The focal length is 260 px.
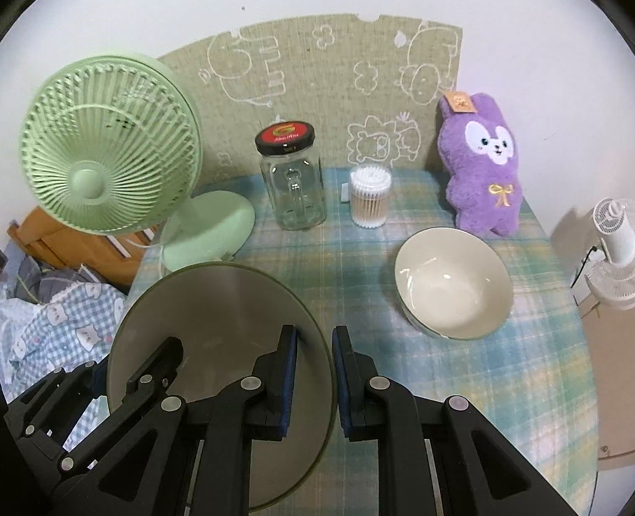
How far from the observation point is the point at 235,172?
444mm

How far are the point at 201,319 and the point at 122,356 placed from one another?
0.056 m

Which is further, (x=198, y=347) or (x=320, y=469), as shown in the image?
(x=320, y=469)

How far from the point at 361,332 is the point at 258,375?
0.203 meters

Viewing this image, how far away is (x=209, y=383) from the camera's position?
147 millimetres

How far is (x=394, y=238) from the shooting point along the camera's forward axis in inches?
13.52

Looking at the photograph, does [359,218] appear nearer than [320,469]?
No

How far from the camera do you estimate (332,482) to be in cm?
17.5

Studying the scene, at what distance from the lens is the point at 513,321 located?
24.6 cm

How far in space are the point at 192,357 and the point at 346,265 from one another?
0.729 ft

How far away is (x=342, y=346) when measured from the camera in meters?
0.099

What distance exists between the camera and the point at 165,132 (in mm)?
167

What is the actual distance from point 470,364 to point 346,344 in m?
0.216

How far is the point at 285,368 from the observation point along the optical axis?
0.084m

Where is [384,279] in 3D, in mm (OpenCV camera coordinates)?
(81, 26, 307)

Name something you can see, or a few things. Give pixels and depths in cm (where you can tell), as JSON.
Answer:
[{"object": "smaller cream bowl", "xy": [453, 283], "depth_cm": 25.7}, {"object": "green fan", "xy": [106, 149], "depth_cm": 14.2}, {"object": "glass jar", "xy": [294, 191]}, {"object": "purple plush rabbit", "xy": [482, 170], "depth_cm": 28.1}, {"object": "white fan", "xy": [616, 250]}, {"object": "table", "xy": [503, 379], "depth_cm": 20.8}]

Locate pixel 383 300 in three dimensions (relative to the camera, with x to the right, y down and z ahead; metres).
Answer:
(0.077, 0.049, 0.290)

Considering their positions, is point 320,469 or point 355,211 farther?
point 355,211
